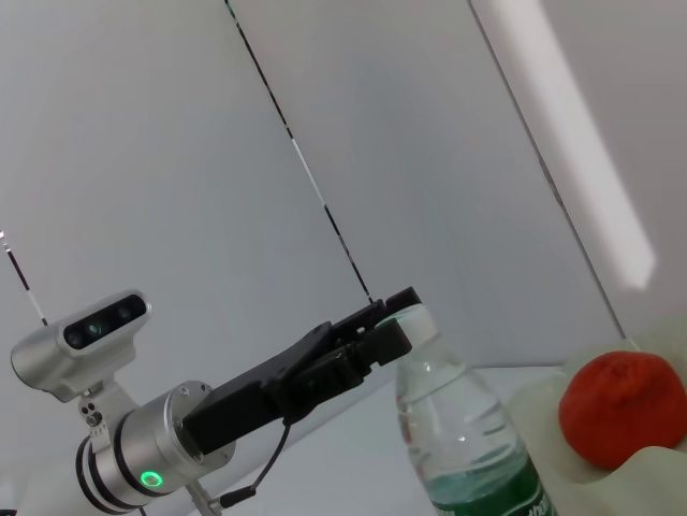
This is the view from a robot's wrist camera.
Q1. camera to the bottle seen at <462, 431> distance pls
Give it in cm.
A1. 33.6

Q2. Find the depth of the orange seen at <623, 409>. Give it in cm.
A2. 43.6

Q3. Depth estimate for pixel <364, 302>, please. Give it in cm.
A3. 100.1

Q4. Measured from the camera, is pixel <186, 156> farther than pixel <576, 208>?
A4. Yes

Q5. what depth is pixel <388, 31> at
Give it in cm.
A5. 74.4

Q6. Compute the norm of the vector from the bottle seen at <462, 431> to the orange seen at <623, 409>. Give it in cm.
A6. 16.0

